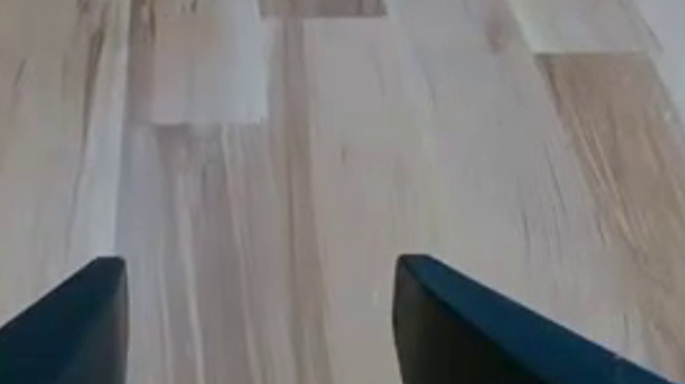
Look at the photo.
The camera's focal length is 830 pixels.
Estimate how far the spot at pixel column 1, row 92 lies from the spot at pixel column 429, row 11 in the physical scene. [centimeters] No need to be exact. Answer in a sentence.
distance from the spot at pixel column 429, row 11 to the spot at pixel column 1, row 92 is roughly 14 centimetres

Checking: how far is the spot at pixel column 319, row 115 from my camera right now (centimeters)? No need to be exact. Answer in a sentence.
The camera's distance to the spot at pixel column 319, row 115 comes out to 24 centimetres.

How far back from the lens is the spot at pixel column 128, row 186 (centimeters)? No need to be exact. Answer in a sentence.
Relative to the camera, the spot at pixel column 128, row 186 sits at a depth of 21 centimetres.

Find the real distance, not the image one, between the spot at pixel column 128, row 186 and the spot at pixel column 319, row 115. [centimeters] No need to be exact. Answer in a sentence.
The real-world distance between the spot at pixel column 128, row 186 and the spot at pixel column 319, row 115 is approximately 6 centimetres.

Between the spot at pixel column 8, row 36 and the spot at pixel column 240, row 298, how far is it (centimeters)? No need to be exact. Answer in a sentence.
A string stretched from the spot at pixel column 240, row 298 to the spot at pixel column 8, row 36 would measure 12 centimetres.

Depth estimate for the spot at pixel column 1, row 92, please. [centimeters] No need to be exact. Answer in a sentence.
The estimated depth of the spot at pixel column 1, row 92 from the camera is 23 centimetres.

